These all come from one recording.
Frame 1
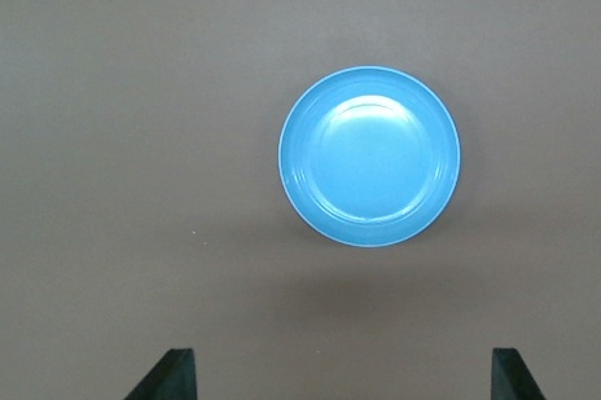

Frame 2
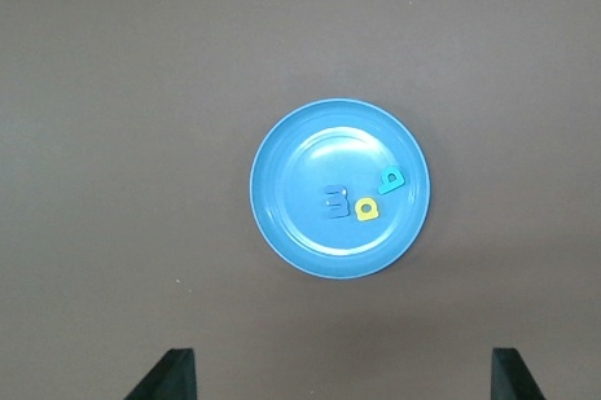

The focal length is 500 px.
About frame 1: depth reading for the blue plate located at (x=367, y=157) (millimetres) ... 562
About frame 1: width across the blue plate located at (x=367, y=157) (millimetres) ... 199
